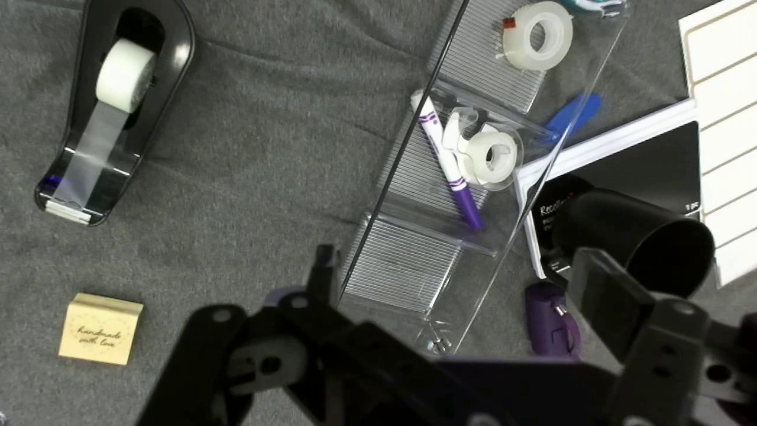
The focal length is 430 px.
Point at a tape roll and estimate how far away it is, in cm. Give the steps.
Pixel: (542, 57)
Edge pixels: (502, 36), (572, 36)
Apparent size = 572 − 502 = 70 px
Actual size ≈ 5.9 cm
Distance = focal length × actual size / apparent size = 430 × 5.9 / 70 = 36.2 cm
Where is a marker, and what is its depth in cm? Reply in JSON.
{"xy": [429, 122], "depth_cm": 38.4}
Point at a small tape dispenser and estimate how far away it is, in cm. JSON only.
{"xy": [135, 54], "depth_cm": 27.4}
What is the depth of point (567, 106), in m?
0.412
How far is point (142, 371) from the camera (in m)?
0.413
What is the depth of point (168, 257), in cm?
38.2
